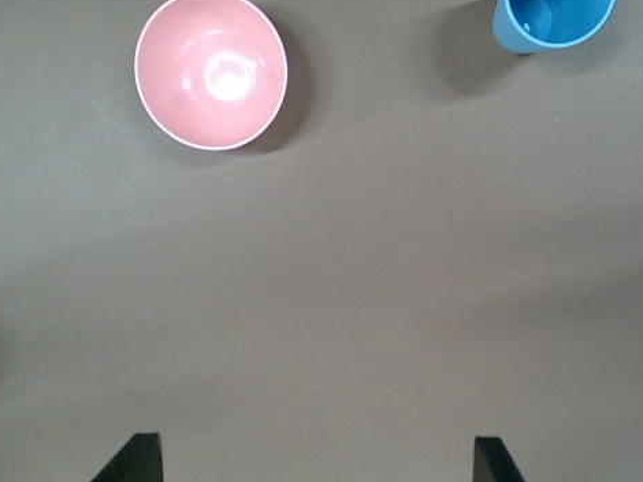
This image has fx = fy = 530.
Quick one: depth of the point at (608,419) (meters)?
0.540 m

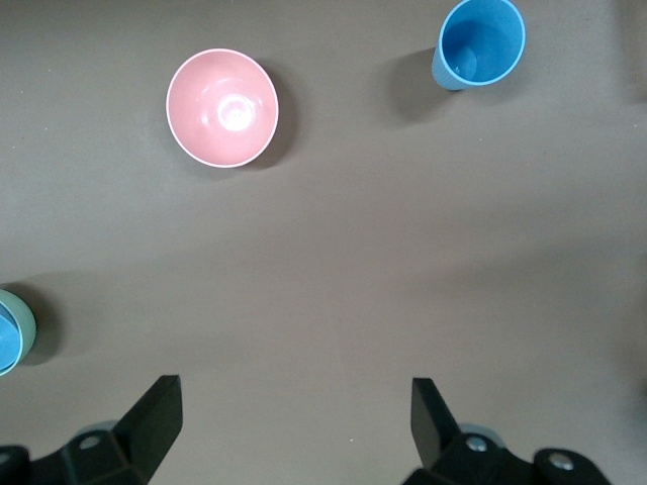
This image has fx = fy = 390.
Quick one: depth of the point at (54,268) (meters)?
0.576 m

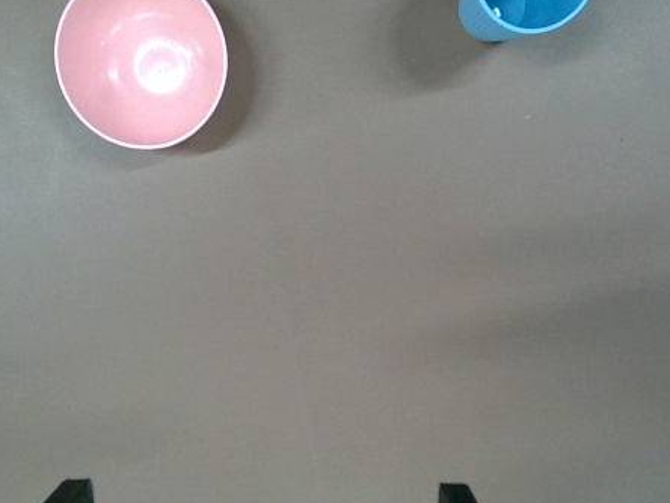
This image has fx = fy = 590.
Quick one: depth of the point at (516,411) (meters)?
0.559 m

